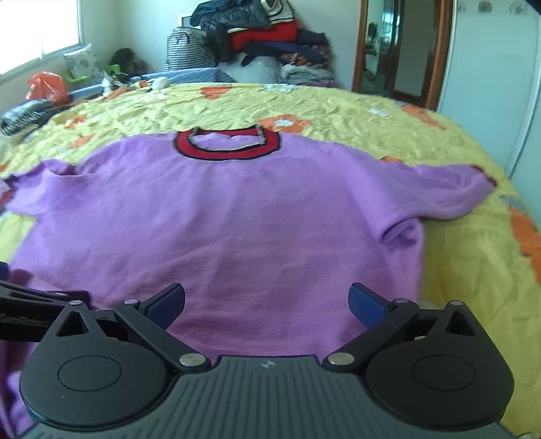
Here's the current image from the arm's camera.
[request] What's farther from the viewpoint: the door located at (x=399, y=51) or the checked bag located at (x=189, y=46)?
A. the door
B. the checked bag
[reply] A.
[request] Estimate the distance that separates the door located at (x=399, y=51) and the point at (x=290, y=343).
A. 4.364m
B. 2.345m
[reply] A.
[request] The point at (x=357, y=133) — depth?
A. 0.903m
B. 0.420m
C. 4.168m
D. 1.940m
[reply] B.
[request] Next: the point at (x=412, y=164) or the point at (x=290, y=343), which is closer to the camera?
A. the point at (x=412, y=164)
B. the point at (x=290, y=343)
[reply] B.
[request] Report the depth value at the point at (x=203, y=228).
A. 0.237m
B. 0.516m
[reply] A.
[request] For this image, determine the depth of the point at (x=387, y=208).
A. 0.025m
B. 0.215m
C. 0.051m
D. 0.104m
[reply] B.
[request] Checking: how far is the point at (x=141, y=281) from the checked bag located at (x=189, y=46)?
A. 0.995m
B. 1.983m
[reply] B.
